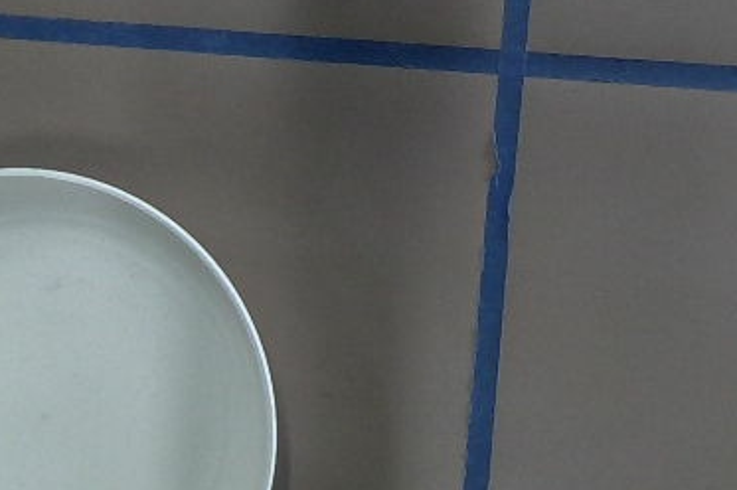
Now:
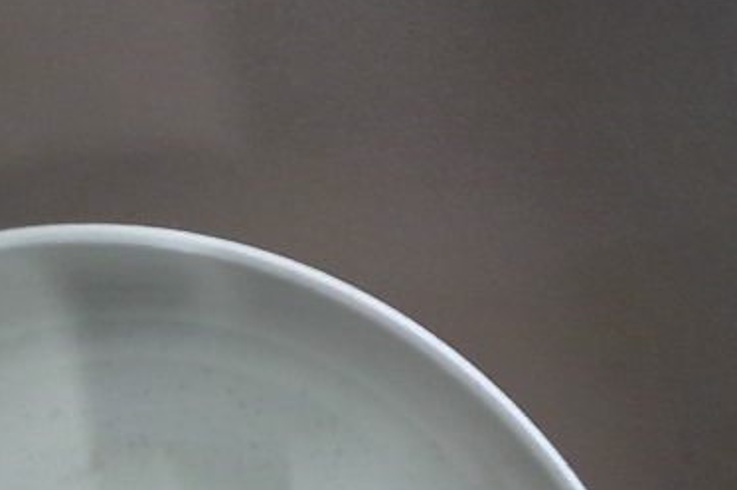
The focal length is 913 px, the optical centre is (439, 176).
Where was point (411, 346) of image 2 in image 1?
[207, 267]
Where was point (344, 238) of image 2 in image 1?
[199, 212]
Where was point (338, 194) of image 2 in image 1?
[202, 191]
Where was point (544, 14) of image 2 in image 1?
[316, 136]
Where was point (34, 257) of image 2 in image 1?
[55, 184]
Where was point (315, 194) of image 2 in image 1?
[191, 188]
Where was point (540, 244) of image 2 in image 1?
[287, 239]
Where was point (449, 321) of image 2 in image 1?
[237, 263]
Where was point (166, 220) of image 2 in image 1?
[119, 181]
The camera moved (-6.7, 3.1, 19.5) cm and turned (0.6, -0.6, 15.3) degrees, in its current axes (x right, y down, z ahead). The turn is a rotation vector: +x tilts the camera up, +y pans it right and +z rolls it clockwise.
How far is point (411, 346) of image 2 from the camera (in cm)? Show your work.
Same point in image 1: (207, 267)
Lens distortion: small
Without the rotation = (207, 267) rotated by (-0.6, 0.6, -15.3) degrees = (250, 333)
Shift in x = 250 - 411 = -161 px
Pixels from centre = 250 - 439 = -189 px
Depth = (focal length * move right - pixels from centre * move ahead) / shift = (913 * (-6.7) - (-189) * 19.5) / (-161) = (-6117.1 - (-3685.5)) / (-161) = -2431.6 / (-161) = 15.1 cm
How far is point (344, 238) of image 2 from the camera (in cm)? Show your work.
Same point in image 1: (199, 212)
Lens distortion: small
Without the rotation = (199, 212) rotated by (-0.6, 0.6, -15.3) degrees = (228, 282)
Shift in x = 228 - 344 = -116 px
Pixels from centre = 228 - 439 = -211 px
Depth = (focal length * move right - pixels from centre * move ahead) / shift = (913 * (-6.7) - (-211) * 19.5) / (-116) = (-6117.1 - (-4114.5)) / (-116) = -2002.6 / (-116) = 17.3 cm
